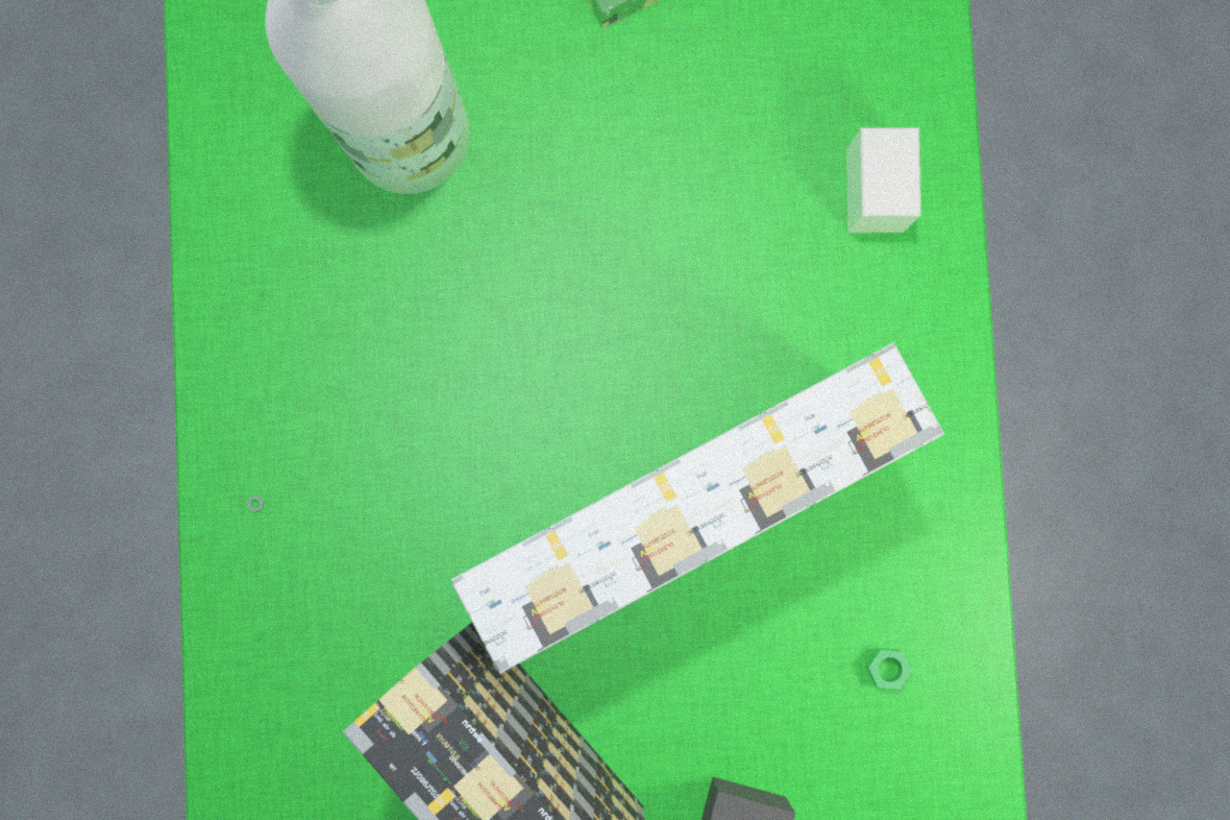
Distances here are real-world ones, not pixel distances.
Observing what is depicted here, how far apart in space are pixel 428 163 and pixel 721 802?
463 millimetres

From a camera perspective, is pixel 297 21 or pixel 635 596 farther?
pixel 635 596

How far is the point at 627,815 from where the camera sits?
872 millimetres

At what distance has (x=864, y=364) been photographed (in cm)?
78.6

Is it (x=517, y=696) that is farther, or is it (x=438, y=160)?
(x=438, y=160)

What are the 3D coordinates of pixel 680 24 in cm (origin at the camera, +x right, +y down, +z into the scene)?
(4.7, -27.6, 100.3)

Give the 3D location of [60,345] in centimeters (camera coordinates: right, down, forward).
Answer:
(-73.1, -8.5, 184.6)

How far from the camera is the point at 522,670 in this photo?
37.66 inches

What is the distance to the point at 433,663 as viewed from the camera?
70.9cm

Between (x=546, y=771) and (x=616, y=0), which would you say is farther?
(x=616, y=0)

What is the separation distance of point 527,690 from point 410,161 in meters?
0.35

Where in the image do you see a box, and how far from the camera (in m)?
[696, 507], 0.780 m

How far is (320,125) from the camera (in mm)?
998

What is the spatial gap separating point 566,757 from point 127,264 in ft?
4.11

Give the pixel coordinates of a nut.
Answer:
[899, 675]

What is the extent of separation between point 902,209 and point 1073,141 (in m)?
1.05

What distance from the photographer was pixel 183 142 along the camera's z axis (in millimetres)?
997

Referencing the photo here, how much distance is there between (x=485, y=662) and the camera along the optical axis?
0.85 metres

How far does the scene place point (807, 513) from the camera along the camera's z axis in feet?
3.21
